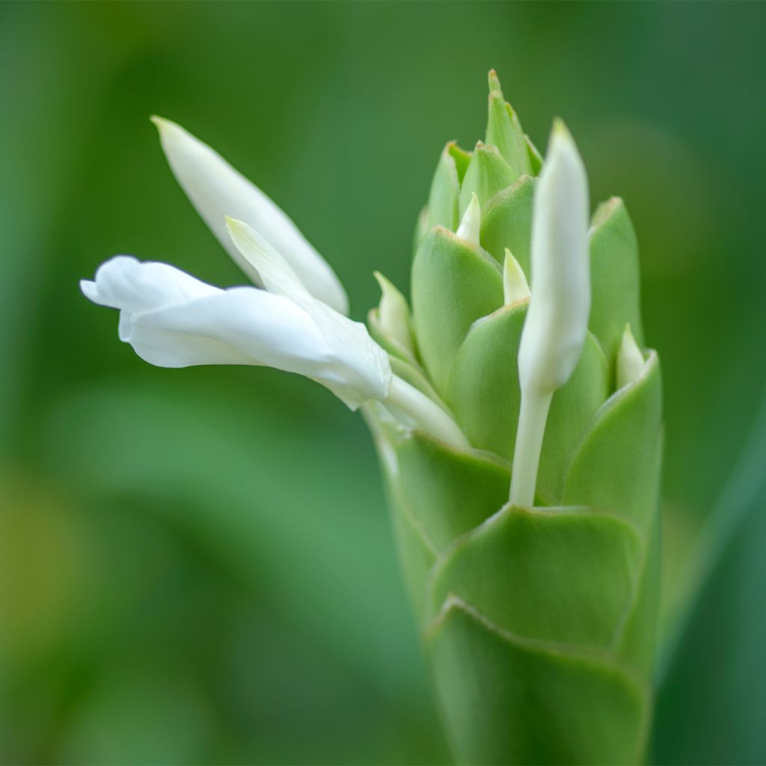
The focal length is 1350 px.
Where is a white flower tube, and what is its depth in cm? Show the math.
Pixel: (550, 301)
Opposite edges: (526, 503), (563, 123)
Apparent size = sqrt((563 - 526)^2 + (503 - 123)^2) = 382 px
True size ≈ 6.2 cm
Distance = focal length * true size / apparent size = 1350 * 6.2 / 382 = 21.9 cm
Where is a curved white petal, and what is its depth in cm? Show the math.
Pixel: (237, 329)
Opposite edges: (81, 286), (389, 369)
Apparent size = sqrt((389 - 81)^2 + (369 - 286)^2) = 319 px
True size ≈ 5.4 cm
Distance = focal length * true size / apparent size = 1350 * 5.4 / 319 = 22.9 cm
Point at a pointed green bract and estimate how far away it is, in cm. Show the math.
Pixel: (622, 452)
Opposite edges: (605, 508), (652, 351)
Apparent size = sqrt((652 - 605)^2 + (508 - 351)^2) = 164 px
True size ≈ 3.2 cm
Distance = focal length * true size / apparent size = 1350 * 3.2 / 164 = 26.3 cm
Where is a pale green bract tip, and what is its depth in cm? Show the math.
Pixel: (629, 359)
Opposite edges: (627, 384), (630, 325)
Apparent size = sqrt((630 - 627)^2 + (384 - 325)^2) = 59 px
True size ≈ 1.2 cm
Distance = focal length * true size / apparent size = 1350 * 1.2 / 59 = 27.5 cm
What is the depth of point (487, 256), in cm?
25.5
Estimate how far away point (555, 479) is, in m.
0.262
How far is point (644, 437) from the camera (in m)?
0.266
